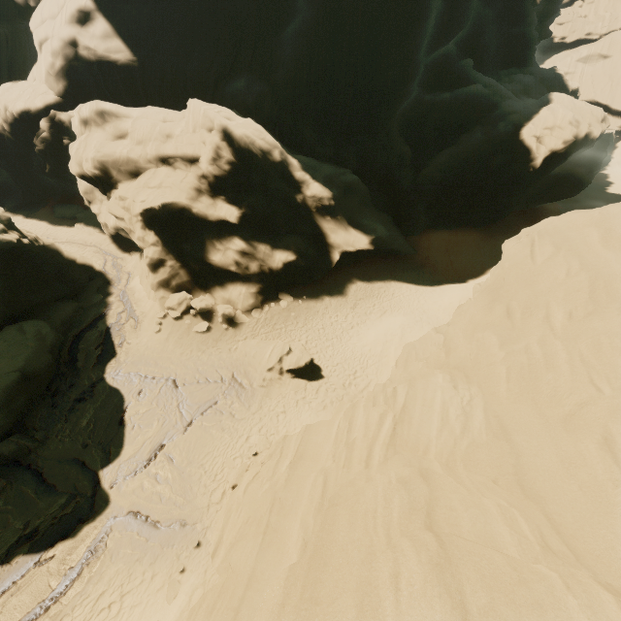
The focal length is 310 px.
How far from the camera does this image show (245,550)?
33.4 ft

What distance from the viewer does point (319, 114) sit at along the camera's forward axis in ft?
98.7

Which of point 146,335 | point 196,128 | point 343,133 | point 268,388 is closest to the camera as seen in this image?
point 268,388

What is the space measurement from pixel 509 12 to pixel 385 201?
29.4 m

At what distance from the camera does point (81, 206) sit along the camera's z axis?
34.3 meters

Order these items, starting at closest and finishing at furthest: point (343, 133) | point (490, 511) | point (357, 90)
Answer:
point (490, 511) → point (357, 90) → point (343, 133)

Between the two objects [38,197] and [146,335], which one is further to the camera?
[38,197]

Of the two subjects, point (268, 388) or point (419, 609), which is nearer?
point (419, 609)

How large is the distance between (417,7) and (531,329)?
94.8ft

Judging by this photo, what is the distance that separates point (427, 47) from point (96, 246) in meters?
38.4

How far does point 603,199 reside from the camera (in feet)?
129

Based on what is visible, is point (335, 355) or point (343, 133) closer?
point (335, 355)

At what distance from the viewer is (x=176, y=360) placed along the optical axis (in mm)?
18844

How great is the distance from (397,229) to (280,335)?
17189 millimetres

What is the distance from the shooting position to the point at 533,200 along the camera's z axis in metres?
30.7

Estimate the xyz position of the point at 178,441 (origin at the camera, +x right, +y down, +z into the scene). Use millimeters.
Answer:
(-6412, 6318, 15031)

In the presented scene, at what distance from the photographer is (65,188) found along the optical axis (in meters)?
34.5

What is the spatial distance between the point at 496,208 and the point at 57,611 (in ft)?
124

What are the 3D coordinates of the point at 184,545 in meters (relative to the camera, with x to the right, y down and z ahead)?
(-4.81, 9.00, 11.88)

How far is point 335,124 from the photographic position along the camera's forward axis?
3056 cm

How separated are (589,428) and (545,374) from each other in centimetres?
197

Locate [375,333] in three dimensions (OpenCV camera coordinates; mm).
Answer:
(4546, 1606, 21875)

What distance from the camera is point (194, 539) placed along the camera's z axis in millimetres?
11875
